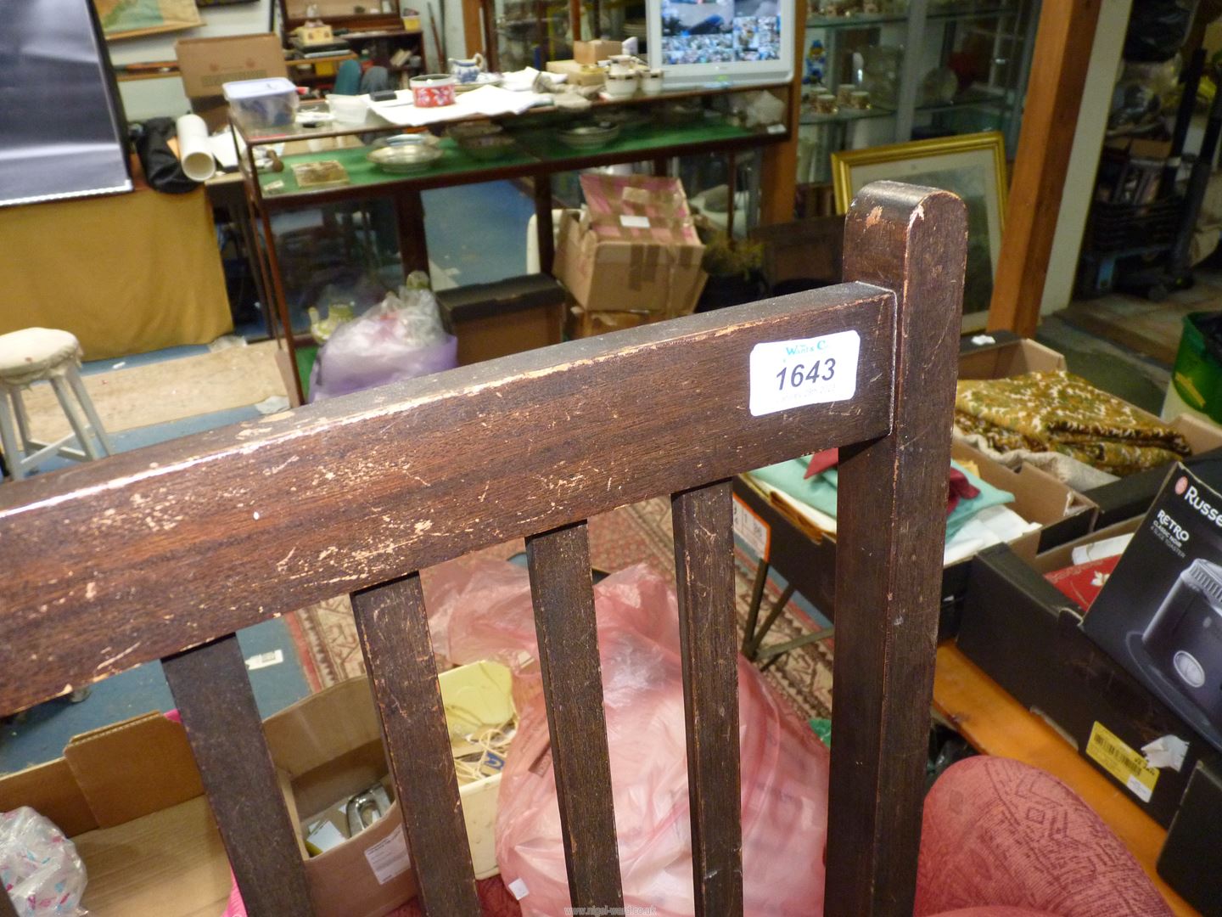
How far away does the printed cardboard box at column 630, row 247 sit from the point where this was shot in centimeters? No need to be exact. 338
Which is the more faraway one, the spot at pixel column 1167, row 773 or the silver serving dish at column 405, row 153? silver serving dish at column 405, row 153
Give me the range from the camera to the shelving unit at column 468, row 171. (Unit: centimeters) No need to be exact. 337
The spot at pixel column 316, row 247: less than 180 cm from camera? Nope.
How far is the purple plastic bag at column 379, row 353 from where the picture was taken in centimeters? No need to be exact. 330
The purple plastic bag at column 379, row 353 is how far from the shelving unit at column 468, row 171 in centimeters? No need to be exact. 53
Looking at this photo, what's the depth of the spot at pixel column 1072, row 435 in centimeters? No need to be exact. 236
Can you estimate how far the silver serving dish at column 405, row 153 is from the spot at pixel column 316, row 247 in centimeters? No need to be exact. 37
